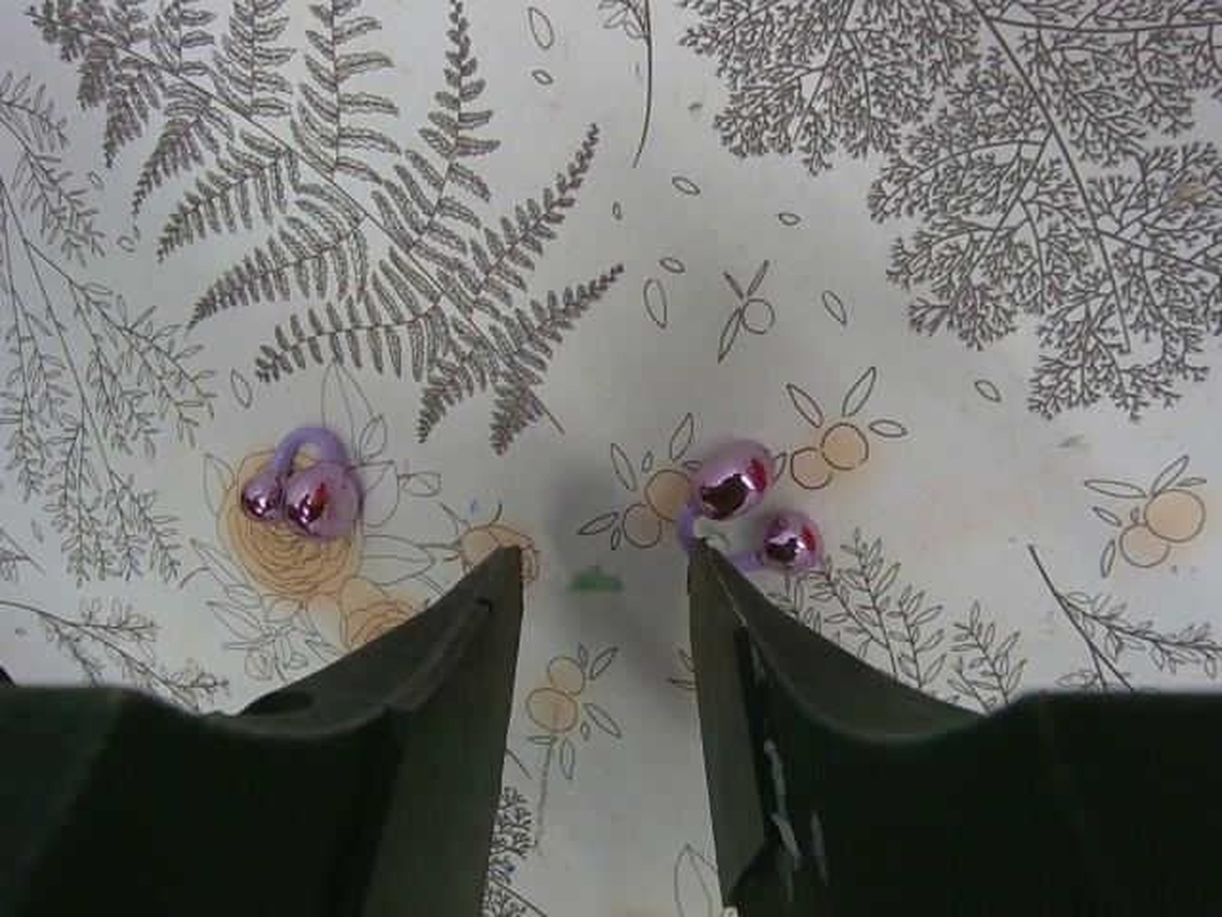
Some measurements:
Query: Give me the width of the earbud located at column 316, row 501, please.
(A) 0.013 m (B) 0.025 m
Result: B
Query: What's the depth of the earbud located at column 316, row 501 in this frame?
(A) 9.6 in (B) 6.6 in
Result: B
